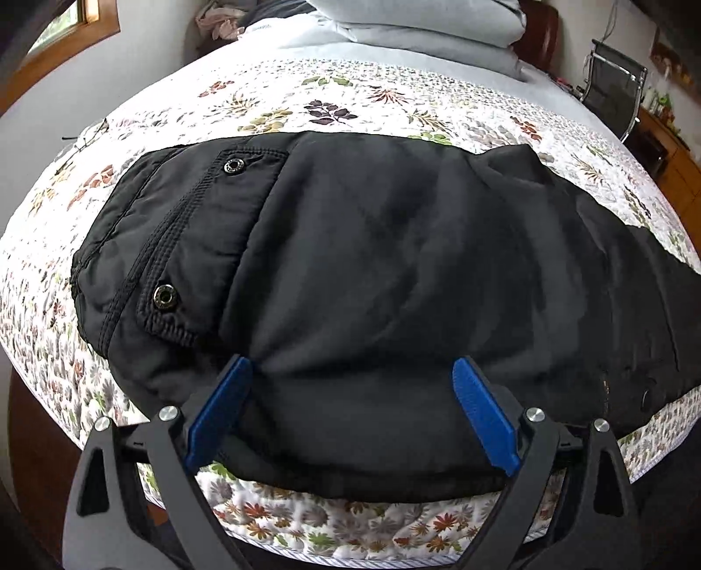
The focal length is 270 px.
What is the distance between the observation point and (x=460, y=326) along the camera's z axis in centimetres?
11.0

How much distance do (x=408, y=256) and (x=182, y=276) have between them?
0.104 m

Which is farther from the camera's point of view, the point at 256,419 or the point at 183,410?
the point at 256,419

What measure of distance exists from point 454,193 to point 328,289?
9.3 cm

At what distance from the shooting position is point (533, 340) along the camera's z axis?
11.0 cm

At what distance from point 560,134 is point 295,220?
0.611 metres

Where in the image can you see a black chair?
[614, 88]

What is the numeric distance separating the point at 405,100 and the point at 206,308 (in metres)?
0.426

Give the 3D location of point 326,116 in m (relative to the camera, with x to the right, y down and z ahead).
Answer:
(-0.032, -0.212, 0.285)

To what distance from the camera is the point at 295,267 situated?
118 millimetres

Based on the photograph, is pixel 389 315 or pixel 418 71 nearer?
pixel 389 315

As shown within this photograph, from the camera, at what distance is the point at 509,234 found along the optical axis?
13.3 centimetres

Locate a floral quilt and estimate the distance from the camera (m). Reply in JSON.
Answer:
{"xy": [306, 101], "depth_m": 0.310}

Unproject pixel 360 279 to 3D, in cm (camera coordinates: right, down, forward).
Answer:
(0.4, -0.4, 11.6)

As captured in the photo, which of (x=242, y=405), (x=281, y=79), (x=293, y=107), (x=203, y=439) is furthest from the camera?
(x=281, y=79)

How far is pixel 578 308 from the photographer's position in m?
0.112

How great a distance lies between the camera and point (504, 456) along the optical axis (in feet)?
0.195

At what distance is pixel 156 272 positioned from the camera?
0.102 m

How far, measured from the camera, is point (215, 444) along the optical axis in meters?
0.069
